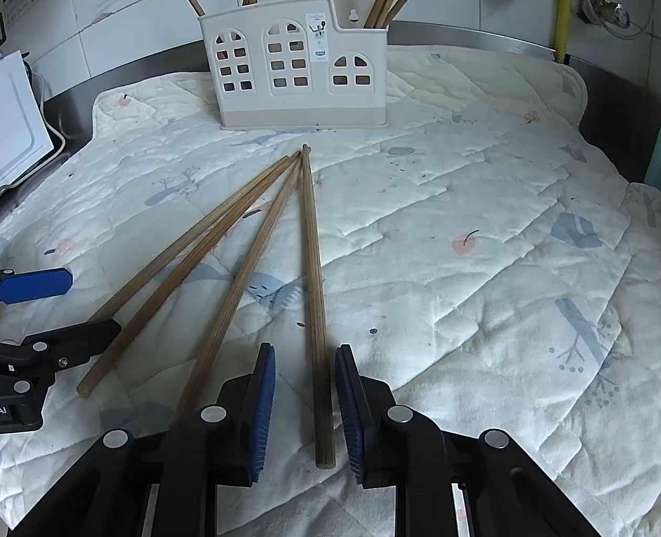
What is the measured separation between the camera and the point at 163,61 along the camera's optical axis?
381 millimetres

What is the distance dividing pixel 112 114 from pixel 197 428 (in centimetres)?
57.8

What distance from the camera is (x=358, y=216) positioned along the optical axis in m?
0.199

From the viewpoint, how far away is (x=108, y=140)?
400mm

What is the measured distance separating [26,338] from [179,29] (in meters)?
0.493

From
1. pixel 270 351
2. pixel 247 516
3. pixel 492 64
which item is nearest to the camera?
pixel 247 516

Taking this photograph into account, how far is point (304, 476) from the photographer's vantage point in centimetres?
9.5

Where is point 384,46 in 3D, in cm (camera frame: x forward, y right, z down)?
(25.7, 5.7, -21.4)

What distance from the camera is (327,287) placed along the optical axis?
0.158 metres

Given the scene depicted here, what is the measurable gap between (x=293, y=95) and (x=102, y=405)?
31.4 cm

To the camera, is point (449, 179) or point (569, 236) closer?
point (569, 236)

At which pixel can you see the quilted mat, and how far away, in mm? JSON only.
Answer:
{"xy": [486, 284], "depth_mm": 153}

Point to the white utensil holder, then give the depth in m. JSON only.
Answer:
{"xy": [300, 68], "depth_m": 0.277}

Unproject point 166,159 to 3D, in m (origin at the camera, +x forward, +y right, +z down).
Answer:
(0.296, -0.171, -0.117)

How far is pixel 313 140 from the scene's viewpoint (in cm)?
29.2

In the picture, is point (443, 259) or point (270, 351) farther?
point (443, 259)

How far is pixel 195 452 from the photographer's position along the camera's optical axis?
61mm

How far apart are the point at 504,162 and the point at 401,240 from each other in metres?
0.162

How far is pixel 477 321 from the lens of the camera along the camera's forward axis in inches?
5.41
